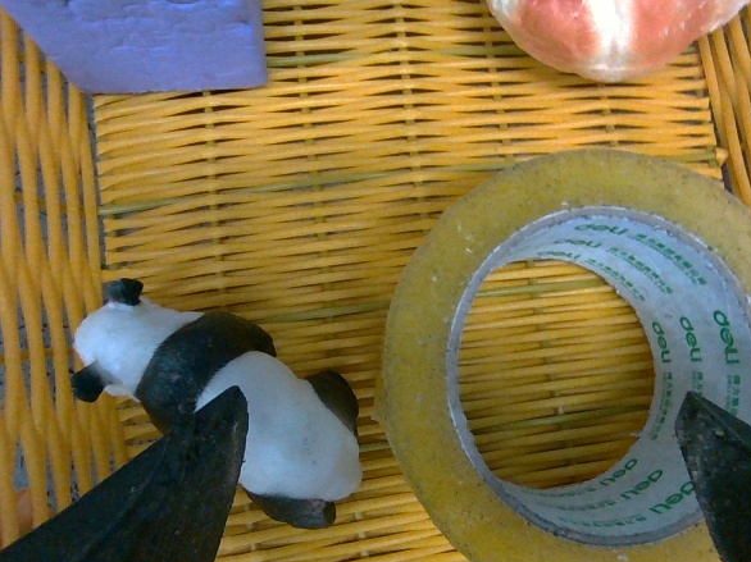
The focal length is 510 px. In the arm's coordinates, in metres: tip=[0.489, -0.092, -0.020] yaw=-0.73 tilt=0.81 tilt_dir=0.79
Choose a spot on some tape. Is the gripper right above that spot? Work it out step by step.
Tape: at (423, 385)
Spot straight below the gripper: (450, 414)
Offset right in the picture ≈ -0.007 m
Offset up in the picture ≈ 0.006 m
Picture right, in the arm's axes = (cos(yaw), sin(yaw)) = (cos(-0.73), sin(-0.73)) = (0.745, -0.667)
Picture up, in the arm's axes = (-sin(yaw), cos(yaw)) = (0.667, 0.745)
Move = offset right * picture right + offset up * picture up = -0.007 * (0.745, -0.667) + 0.006 * (0.667, 0.745) = (-0.001, 0.009) m
New position = tip + move = (0.489, -0.092) + (-0.001, 0.009) = (0.488, -0.083) m
Length of the move = sqrt((-0.001)^2 + 0.009^2) = 0.009 m
Lined up (within 0.02 m)? 0.009 < 0.02, so yes
